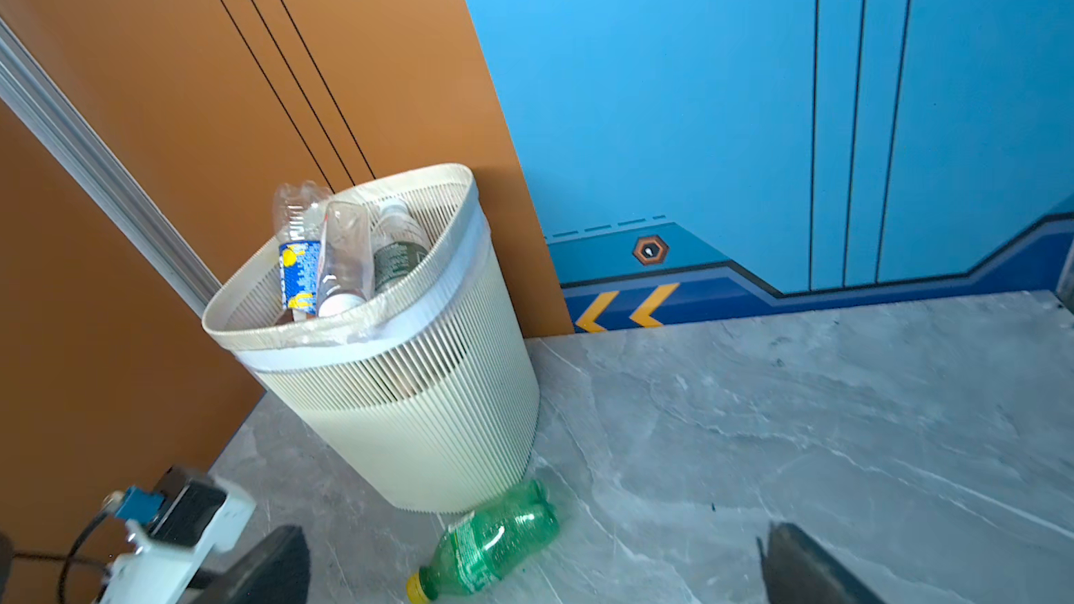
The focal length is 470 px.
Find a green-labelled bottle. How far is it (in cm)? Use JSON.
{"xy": [483, 546], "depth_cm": 43.7}
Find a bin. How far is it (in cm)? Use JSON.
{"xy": [419, 397], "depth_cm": 40.6}
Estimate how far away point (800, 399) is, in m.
0.508
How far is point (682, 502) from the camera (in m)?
0.465
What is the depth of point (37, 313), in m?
0.619
